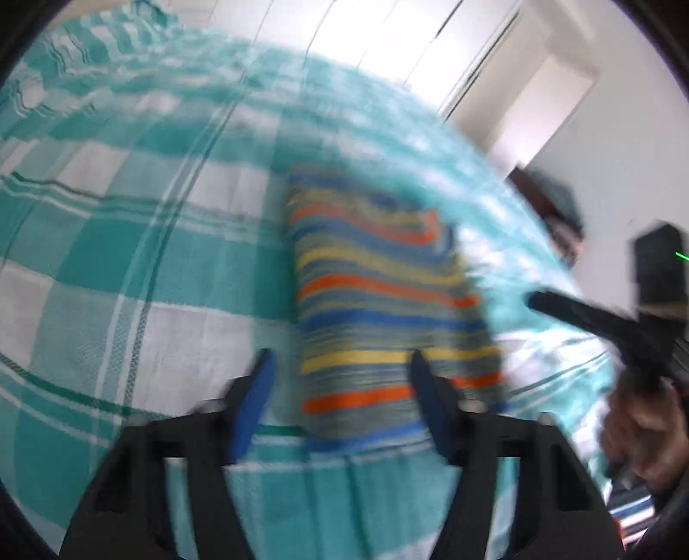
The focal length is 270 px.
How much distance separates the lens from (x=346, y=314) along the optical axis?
168 millimetres

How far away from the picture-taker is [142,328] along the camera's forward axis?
5.21 inches

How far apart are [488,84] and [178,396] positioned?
318.4cm

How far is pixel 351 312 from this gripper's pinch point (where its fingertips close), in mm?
45

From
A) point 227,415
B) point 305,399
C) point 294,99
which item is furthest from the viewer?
point 294,99

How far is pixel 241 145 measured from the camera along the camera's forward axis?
0.894ft

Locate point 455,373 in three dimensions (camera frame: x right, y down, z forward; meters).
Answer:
(0.100, 0.073, 0.204)

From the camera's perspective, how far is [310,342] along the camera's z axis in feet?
0.537

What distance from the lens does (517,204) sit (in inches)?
25.44

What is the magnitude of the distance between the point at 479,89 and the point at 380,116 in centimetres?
247.4

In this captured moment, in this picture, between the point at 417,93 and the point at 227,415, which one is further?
the point at 417,93

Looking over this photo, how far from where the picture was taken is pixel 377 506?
12.3 cm

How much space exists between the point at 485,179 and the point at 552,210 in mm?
1539

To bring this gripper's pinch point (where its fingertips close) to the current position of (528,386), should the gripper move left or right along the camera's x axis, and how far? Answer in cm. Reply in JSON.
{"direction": "right", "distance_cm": 22.5}

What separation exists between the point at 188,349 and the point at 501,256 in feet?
1.426

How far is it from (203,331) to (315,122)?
38.5cm

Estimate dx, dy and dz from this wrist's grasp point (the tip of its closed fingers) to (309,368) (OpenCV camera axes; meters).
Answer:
(-0.018, 0.014, 0.026)

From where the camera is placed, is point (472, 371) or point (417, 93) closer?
point (472, 371)

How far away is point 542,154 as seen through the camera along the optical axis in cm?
198.2

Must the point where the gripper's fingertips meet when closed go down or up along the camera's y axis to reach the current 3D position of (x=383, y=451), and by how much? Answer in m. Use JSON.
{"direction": "down", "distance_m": 0.072}

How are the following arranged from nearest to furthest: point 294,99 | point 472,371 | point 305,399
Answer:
1. point 305,399
2. point 472,371
3. point 294,99

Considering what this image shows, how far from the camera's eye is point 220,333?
156mm

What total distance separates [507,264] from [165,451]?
463 millimetres

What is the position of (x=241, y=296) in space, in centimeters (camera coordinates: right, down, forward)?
(-6.8, 0.5, 17.6)

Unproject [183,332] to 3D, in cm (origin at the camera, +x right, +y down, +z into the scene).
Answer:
(-9.8, 2.7, 14.4)

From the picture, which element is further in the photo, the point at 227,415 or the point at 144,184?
the point at 144,184

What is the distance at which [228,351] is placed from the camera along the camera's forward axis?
0.496ft
